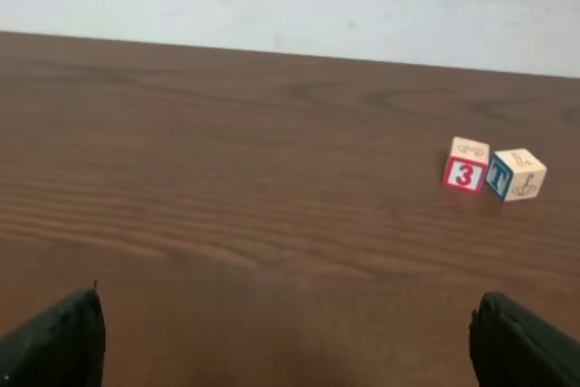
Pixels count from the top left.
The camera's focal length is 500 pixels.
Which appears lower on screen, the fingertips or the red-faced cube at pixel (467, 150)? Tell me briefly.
The fingertips are lower in the image.
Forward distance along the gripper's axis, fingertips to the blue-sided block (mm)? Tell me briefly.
I'd say 269 mm.
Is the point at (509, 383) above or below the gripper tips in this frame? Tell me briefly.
In the frame, the point at (509, 383) is below the gripper tips.
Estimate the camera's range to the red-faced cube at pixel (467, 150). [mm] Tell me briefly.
Roughly 394 mm from the viewpoint.
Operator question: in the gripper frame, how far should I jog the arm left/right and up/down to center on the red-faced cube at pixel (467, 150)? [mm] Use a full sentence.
Move the gripper 141 mm to the right and 108 mm down.
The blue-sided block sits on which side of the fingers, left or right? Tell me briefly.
The answer is right.
